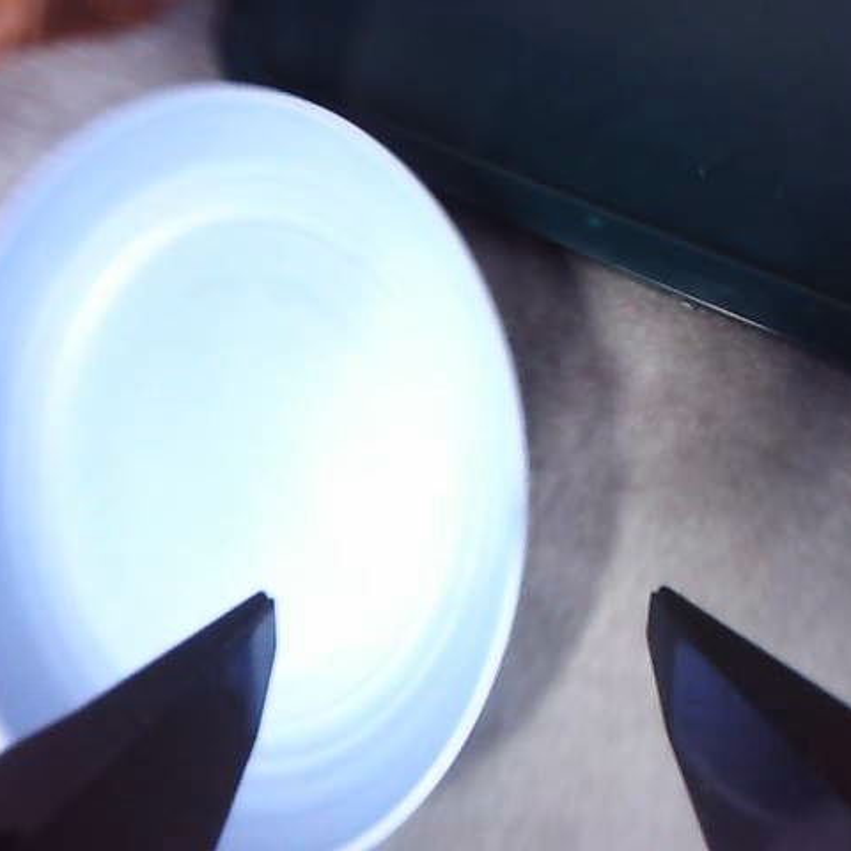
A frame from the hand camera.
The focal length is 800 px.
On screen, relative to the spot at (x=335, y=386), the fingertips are lower.
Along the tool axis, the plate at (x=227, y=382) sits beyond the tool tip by 10.9 cm.
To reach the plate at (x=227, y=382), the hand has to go left.
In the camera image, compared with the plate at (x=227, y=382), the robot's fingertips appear lower.
